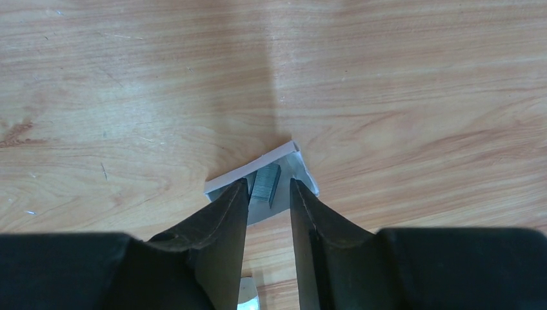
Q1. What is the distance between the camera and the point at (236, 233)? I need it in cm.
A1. Roughly 10.9 cm.

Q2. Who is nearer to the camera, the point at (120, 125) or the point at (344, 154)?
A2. The point at (120, 125).

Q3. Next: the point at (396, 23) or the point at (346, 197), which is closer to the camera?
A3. The point at (396, 23).

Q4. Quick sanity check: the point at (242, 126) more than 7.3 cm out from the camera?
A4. Yes.

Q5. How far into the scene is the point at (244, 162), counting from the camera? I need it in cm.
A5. Roughly 15.1 cm.

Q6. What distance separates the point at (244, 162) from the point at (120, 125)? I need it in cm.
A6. Roughly 6.3 cm.

